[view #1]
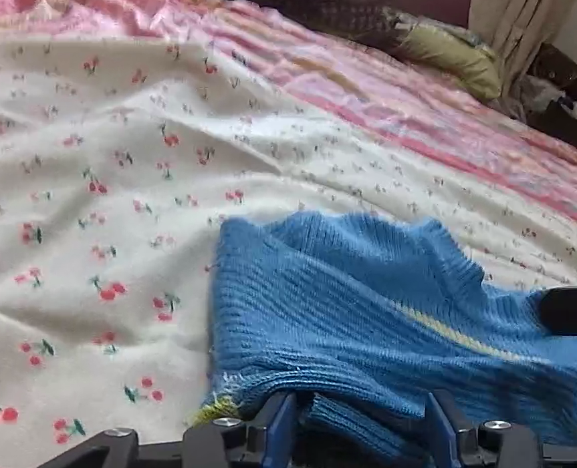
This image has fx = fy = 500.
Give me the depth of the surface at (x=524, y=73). 1.957m
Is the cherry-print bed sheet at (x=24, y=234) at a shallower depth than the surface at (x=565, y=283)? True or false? true
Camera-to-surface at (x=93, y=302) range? 0.198m
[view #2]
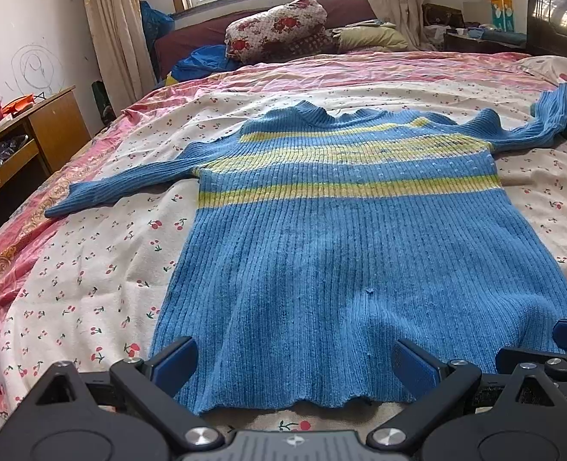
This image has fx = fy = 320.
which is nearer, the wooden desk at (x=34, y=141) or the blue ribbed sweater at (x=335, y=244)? the blue ribbed sweater
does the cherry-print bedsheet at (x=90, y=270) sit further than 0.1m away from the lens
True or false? true
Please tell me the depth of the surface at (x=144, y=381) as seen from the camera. 0.077m
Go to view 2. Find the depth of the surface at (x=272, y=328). 0.203m
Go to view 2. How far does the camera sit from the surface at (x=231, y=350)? 0.187m
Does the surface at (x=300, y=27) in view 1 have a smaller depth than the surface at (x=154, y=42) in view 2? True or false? true
